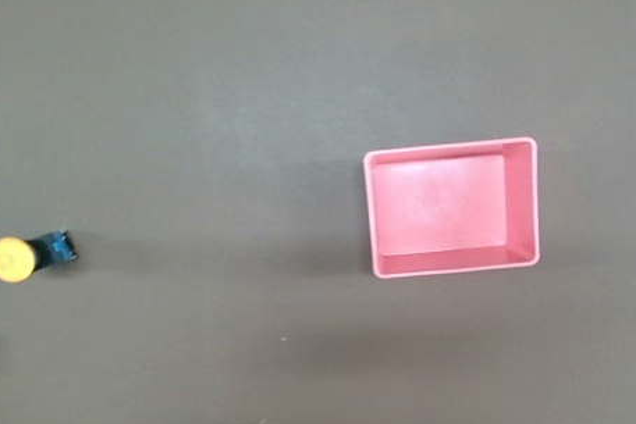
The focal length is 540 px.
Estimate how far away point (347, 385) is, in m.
0.562
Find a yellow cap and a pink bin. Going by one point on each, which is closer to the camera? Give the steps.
Yellow cap: at (10, 256), depth ≈ 45.7 cm
Pink bin: at (452, 207), depth ≈ 52.5 cm
Comparison: 45.7 < 52.5
Closer: yellow cap
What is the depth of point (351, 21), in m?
0.495
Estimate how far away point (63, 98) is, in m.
0.509
